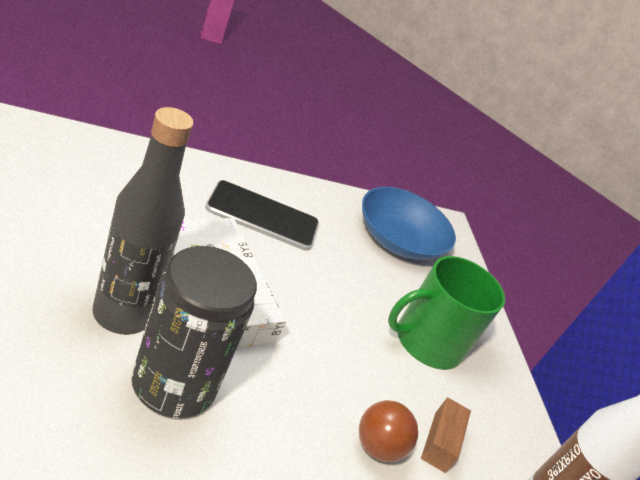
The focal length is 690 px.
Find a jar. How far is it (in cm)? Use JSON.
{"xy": [193, 330], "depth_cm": 53.7}
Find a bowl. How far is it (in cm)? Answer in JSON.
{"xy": [407, 223], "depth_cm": 97.7}
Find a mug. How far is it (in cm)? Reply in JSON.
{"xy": [443, 318], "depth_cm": 74.1}
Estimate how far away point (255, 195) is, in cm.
89.3
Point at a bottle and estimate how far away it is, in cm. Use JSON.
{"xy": [144, 229], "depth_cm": 58.0}
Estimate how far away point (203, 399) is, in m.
0.604
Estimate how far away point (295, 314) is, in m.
0.767
